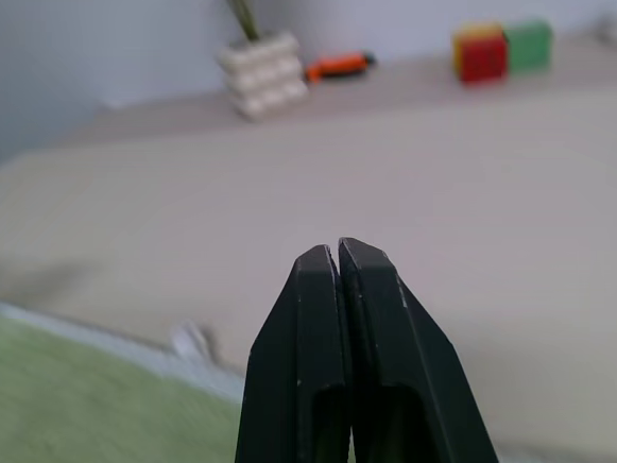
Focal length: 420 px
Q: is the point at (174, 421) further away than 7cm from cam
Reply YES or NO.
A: YES.
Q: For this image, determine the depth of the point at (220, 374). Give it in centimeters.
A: 17.9cm.
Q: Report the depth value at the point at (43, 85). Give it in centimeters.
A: 78.4cm.
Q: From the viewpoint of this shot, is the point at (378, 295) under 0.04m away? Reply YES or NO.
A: NO.
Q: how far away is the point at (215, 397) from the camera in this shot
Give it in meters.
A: 0.168m.
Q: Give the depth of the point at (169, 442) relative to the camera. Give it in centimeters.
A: 15.6cm.
